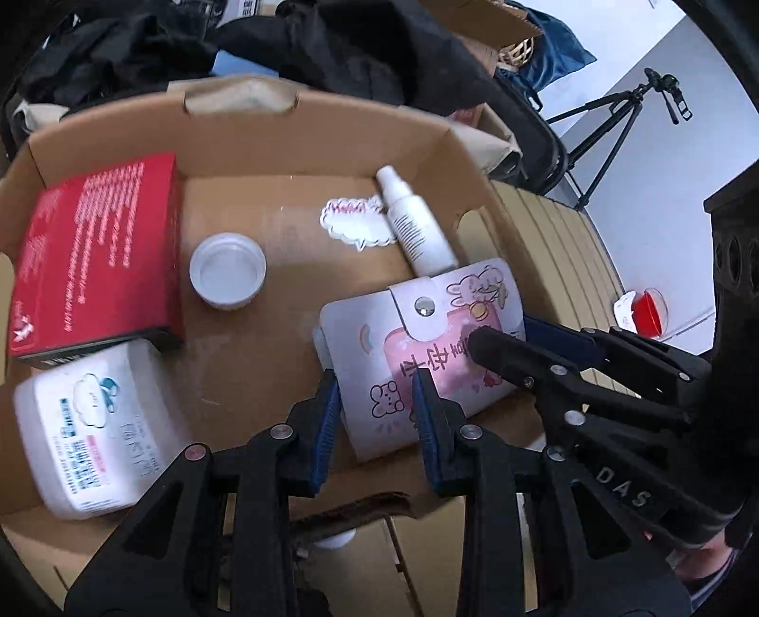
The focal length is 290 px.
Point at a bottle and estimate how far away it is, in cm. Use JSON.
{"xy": [428, 251], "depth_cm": 17.9}
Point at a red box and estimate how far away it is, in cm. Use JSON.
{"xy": [130, 294], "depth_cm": 8.8}
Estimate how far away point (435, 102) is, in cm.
24.9
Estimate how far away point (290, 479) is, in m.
0.06
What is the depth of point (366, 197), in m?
0.21
